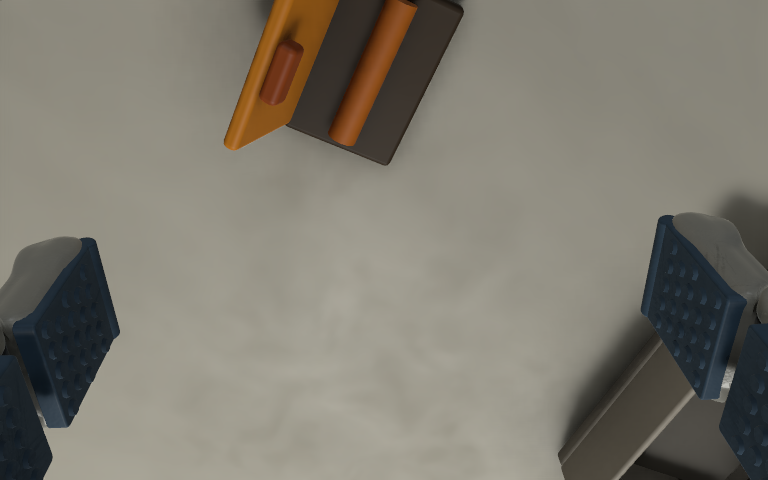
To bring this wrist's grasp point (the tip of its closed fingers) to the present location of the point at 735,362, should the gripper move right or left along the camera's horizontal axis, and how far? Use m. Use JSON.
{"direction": "right", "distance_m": 0.059}

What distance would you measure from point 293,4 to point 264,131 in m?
0.045

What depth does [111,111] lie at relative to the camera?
24.3 cm

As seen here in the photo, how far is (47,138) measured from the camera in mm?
247

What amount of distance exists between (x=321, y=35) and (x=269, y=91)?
0.120 feet

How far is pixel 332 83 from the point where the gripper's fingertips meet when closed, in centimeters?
11.2

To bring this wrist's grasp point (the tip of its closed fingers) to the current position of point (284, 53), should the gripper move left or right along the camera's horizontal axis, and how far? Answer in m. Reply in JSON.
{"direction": "left", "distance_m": 0.026}

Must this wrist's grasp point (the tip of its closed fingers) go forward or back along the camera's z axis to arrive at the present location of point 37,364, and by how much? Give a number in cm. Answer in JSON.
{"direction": "back", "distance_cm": 2.7}

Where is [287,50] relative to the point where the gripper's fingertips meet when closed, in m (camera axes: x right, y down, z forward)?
(-0.025, -0.056, 0.046)

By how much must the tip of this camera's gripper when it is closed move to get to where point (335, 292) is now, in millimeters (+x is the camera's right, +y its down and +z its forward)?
(-19, 15, 144)

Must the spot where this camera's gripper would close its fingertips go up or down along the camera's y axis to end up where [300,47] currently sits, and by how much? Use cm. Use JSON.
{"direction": "up", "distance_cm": 5.8}

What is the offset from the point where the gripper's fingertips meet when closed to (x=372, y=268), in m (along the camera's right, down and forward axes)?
(-0.004, 0.005, 0.139)

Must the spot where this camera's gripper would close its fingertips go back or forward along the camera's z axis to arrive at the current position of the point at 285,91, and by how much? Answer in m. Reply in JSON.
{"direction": "forward", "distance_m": 0.055}

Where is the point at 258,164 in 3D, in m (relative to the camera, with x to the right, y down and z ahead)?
(-0.045, -0.027, 0.254)

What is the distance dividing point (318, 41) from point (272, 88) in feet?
0.116

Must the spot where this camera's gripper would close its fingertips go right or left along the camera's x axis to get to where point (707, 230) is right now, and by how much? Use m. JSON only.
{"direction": "right", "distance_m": 0.059}

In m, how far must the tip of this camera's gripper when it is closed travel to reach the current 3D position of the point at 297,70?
0.098

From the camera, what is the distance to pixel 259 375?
305mm

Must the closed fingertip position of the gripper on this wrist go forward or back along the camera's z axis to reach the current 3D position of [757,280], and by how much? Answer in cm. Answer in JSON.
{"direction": "back", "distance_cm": 2.6}

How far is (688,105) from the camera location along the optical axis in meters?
0.247
